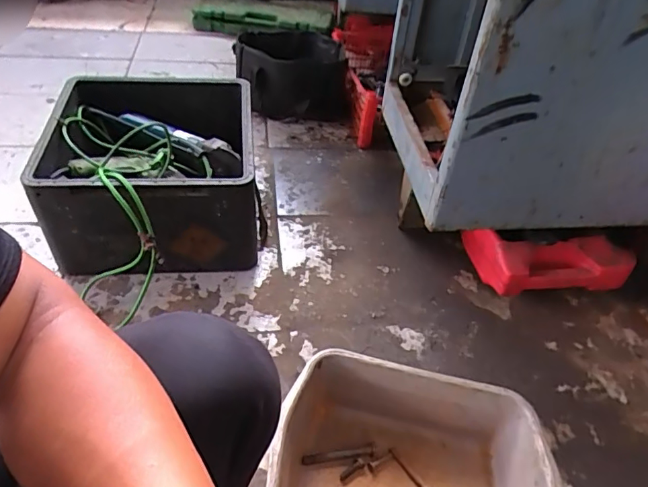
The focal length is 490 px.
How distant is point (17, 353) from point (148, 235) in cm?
51.0

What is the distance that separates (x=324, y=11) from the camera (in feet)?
4.695

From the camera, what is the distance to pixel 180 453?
0.246 m

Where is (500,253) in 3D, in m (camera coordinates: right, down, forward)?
(0.309, 0.017, 0.856)

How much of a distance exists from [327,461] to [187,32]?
1169 millimetres

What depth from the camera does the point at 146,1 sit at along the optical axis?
1.420 m

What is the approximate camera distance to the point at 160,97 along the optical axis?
0.937m

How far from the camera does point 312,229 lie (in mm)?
1000

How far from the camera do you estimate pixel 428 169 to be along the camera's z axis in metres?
0.802

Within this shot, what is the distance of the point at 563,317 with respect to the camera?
0.891 metres

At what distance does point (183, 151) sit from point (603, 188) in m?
0.692

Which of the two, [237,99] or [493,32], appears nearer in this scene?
[493,32]

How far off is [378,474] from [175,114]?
730 millimetres

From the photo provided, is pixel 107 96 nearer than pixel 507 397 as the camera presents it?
No

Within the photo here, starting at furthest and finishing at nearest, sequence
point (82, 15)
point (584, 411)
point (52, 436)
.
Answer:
point (82, 15)
point (584, 411)
point (52, 436)

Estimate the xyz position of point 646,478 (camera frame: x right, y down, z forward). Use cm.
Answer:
(46.2, 33.7, 70.2)

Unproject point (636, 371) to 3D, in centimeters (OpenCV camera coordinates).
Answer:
(52.2, 21.4, 81.7)

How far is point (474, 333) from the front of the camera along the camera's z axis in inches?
33.81

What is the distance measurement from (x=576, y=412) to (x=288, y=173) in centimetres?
71.8

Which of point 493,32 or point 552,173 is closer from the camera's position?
point 493,32

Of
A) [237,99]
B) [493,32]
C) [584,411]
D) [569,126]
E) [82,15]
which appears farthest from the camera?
[82,15]

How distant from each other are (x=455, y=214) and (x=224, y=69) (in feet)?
2.645

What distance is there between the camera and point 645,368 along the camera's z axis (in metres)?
0.822
